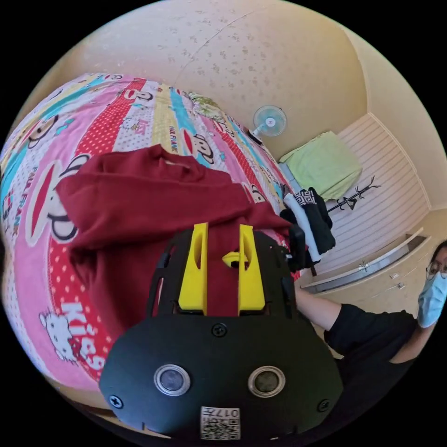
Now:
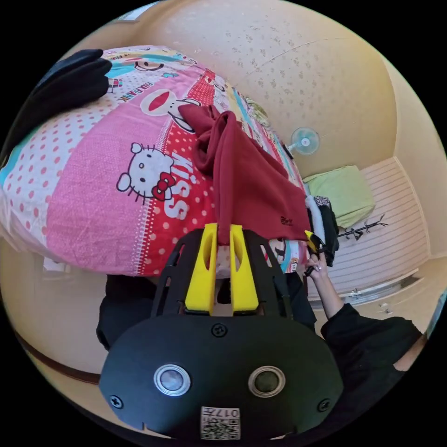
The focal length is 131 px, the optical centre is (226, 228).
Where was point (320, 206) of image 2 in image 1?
[303, 206]
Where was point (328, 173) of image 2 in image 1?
[305, 146]
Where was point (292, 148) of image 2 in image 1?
[258, 132]
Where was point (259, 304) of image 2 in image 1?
on the gripper
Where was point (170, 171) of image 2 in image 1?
[71, 337]
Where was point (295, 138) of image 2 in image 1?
[258, 121]
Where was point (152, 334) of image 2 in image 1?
on the gripper
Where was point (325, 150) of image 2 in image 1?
[295, 123]
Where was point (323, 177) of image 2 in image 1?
[300, 152]
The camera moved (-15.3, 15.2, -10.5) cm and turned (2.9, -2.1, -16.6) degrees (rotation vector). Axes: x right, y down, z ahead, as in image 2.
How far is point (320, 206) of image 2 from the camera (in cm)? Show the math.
Match in image 1: (303, 206)
Lens distortion: too large to triangulate
Depth by eye ~ 62.0 cm
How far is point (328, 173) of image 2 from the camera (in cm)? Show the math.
Match in image 1: (305, 146)
Lens distortion: too large to triangulate
Depth by eye ~ 181.1 cm
